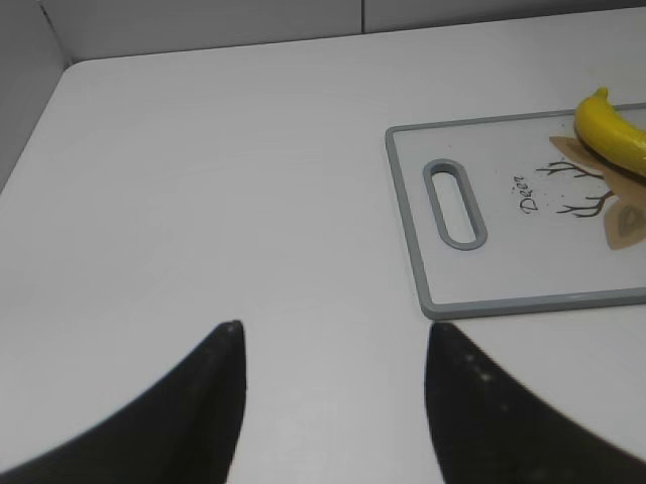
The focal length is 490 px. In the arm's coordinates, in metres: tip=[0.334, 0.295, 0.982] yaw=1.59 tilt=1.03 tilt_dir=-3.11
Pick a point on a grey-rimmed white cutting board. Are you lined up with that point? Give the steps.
Grey-rimmed white cutting board: at (444, 304)
Going straight down, the gripper lands: below the image
Offset right in the image ~ 0.082 m
Offset up in the image ~ 0.141 m
Image right, in the arm's axes = (cos(yaw), sin(yaw)) = (cos(1.59), sin(1.59)) = (-0.019, 1.000)
Image up, in the arm's axes = (-sin(yaw), cos(yaw)) = (-1.000, -0.019)
Move = offset right * image right + offset up * image up = 0.082 * (-0.019, 1.000) + 0.141 * (-1.000, -0.019) = (-0.143, 0.079) m
Target = tip + move = (0.334, 0.295) + (-0.143, 0.079) = (0.191, 0.374) m
Length of the move = sqrt((-0.143)**2 + 0.079**2) = 0.163 m
Lined up (within 0.02 m)? 0.163 >= 0.02, so no
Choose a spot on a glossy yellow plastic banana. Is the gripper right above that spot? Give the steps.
Glossy yellow plastic banana: at (616, 134)
Going straight down, the gripper lands: below the image
Offset right in the image ~ 0.249 m
Offset up in the image ~ 0.292 m
Image right, in the arm's axes = (cos(yaw), sin(yaw)) = (cos(1.59), sin(1.59)) = (-0.019, 1.000)
Image up, in the arm's axes = (-sin(yaw), cos(yaw)) = (-1.000, -0.019)
Move = offset right * image right + offset up * image up = 0.249 * (-0.019, 1.000) + 0.292 * (-1.000, -0.019) = (-0.297, 0.243) m
Target = tip + move = (0.334, 0.295) + (-0.297, 0.243) = (0.037, 0.538) m
Length of the move = sqrt((-0.297)**2 + 0.243**2) = 0.384 m
Lined up (within 0.02 m)? 0.384 >= 0.02, so no
